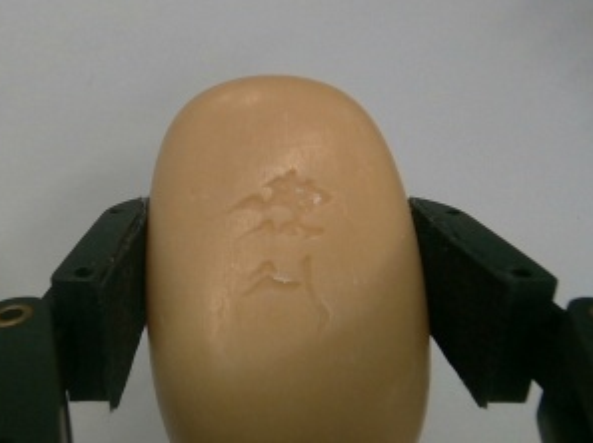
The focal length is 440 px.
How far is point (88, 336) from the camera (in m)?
0.068
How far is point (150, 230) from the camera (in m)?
0.088
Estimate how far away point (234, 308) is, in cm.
7.5
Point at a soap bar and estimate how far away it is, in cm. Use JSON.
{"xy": [284, 288], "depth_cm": 7.6}
